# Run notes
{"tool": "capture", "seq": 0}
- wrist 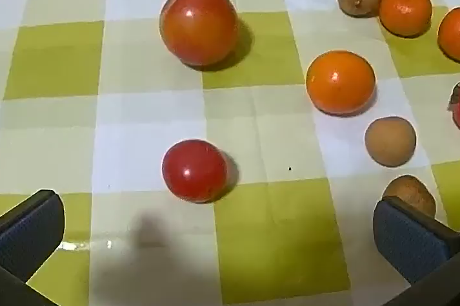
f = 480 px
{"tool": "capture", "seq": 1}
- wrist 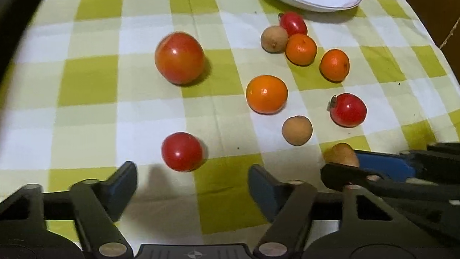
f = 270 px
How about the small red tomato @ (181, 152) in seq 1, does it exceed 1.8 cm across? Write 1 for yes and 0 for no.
1

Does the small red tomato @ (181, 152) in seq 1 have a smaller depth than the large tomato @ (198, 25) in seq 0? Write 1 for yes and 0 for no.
1

